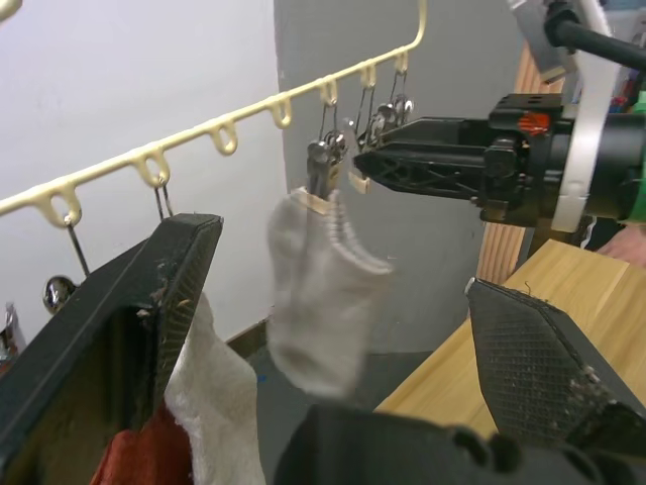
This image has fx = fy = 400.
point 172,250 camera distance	3.0 in
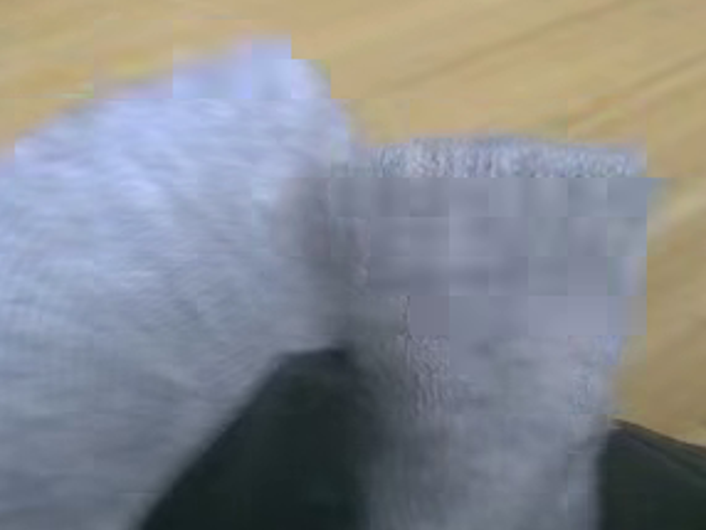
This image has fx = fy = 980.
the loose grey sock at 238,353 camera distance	4.1 in
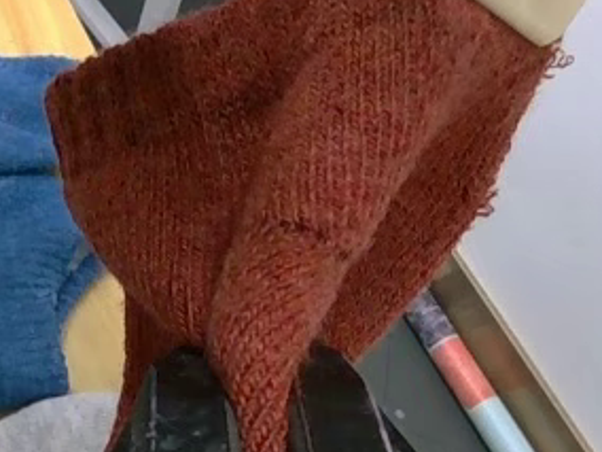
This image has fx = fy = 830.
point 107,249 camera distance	4.3 in
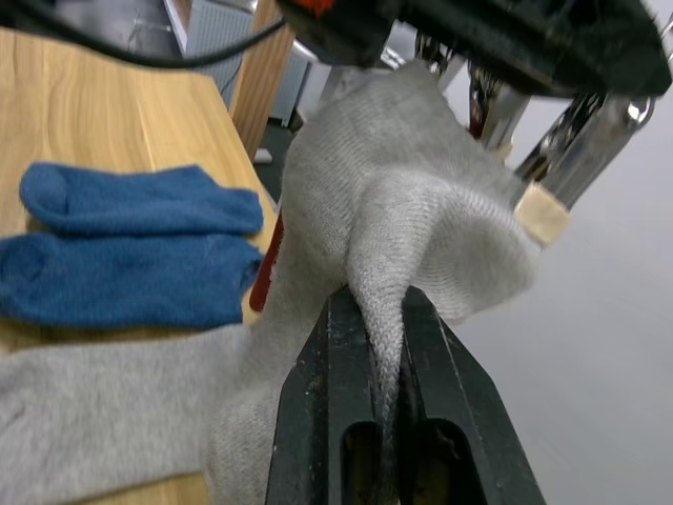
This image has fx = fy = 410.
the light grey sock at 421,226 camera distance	3.4 in
